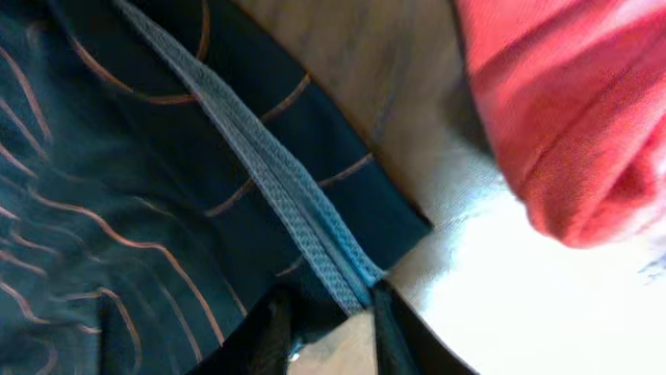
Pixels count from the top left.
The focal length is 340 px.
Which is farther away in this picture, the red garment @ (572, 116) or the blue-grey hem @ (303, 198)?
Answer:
The blue-grey hem.
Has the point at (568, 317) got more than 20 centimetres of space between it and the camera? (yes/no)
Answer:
No.
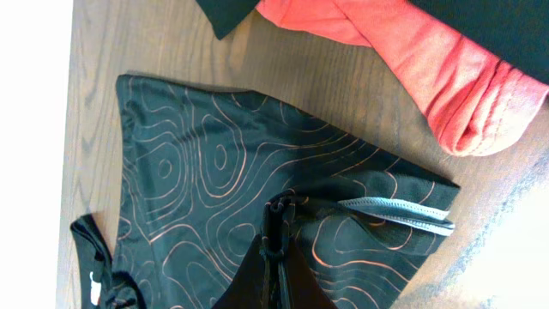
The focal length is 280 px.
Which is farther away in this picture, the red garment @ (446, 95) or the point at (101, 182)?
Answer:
The point at (101, 182).
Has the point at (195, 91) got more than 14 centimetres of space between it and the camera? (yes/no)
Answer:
Yes.
